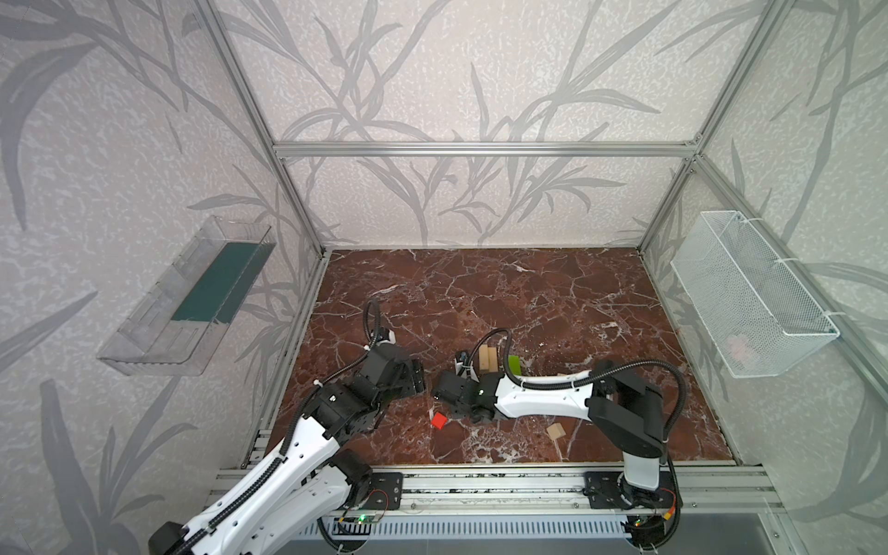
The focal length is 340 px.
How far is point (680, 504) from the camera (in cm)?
73.1
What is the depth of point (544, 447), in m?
0.813
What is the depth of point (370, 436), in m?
0.829
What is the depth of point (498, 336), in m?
1.014
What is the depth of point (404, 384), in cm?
68.1
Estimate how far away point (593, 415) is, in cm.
46.3
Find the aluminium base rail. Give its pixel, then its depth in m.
(497, 491), 0.765 m
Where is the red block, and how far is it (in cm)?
(439, 420), 84.9 cm
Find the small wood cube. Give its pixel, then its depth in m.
(556, 431), 0.826 m
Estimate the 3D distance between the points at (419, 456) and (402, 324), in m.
0.375
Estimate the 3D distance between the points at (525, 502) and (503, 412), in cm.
29.1
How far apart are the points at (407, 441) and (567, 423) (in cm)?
39.6
